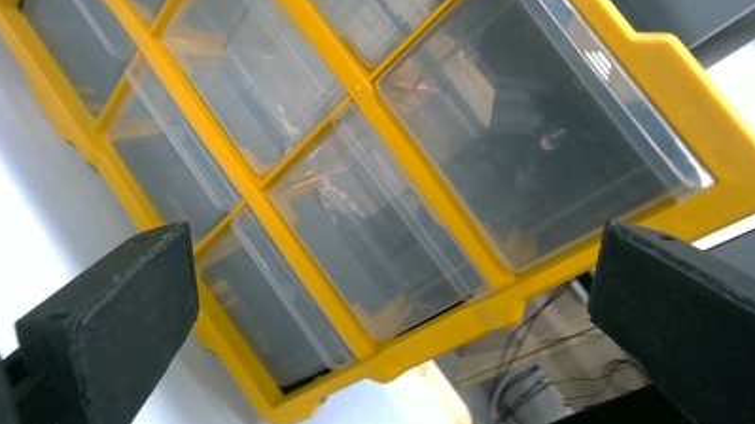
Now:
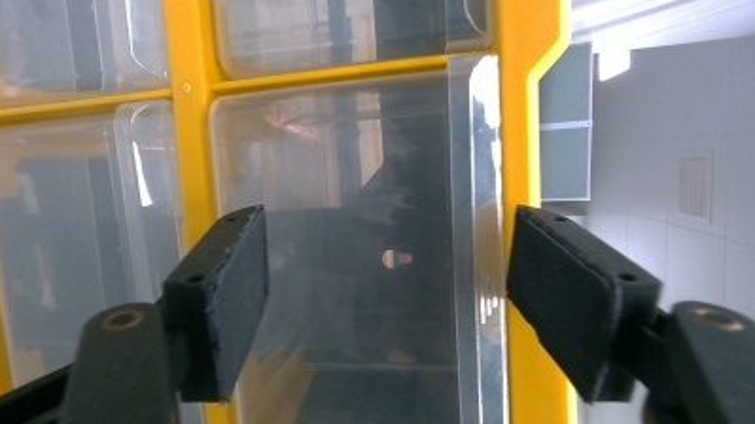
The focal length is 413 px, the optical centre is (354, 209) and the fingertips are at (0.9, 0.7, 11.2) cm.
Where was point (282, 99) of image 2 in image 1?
[398, 67]
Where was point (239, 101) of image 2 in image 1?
[386, 75]
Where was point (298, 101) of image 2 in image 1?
[406, 65]
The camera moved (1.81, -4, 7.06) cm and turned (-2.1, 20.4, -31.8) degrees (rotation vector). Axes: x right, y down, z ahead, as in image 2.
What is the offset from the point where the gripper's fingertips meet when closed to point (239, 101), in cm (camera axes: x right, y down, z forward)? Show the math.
In image 1: (386, 75)
Lens distortion: small
With the camera's turn undone = (386, 75) rotated by (2.1, -20.4, 31.8) degrees = (316, 55)
Shift in x = 316 - 239 = 77 px
Pixels from centre = 316 - 354 = -38 px
Depth = (focal length * move right - pixels from centre * move ahead) / shift = (413 * 1.81 - (-38) * 7.06) / 77 = (747.53 - (-268.28)) / 77 = 1015.81 / 77 = 13.2 cm
Right of the camera = (x - centre x) * depth / focal length = (239 - 354) * 13.2 / 413 = -3.7 cm
Down from the camera = (y - centre y) * depth / focal length = (101 - 209) * 13.2 / 413 = -3.5 cm
From the fingertips = (right, down, depth) - fingertips = (-3.7, -3.5, 13.2) - (0.9, 0.7, 11.2) = (-4.6, -4.2, 2.0) cm
Between the fingers? no
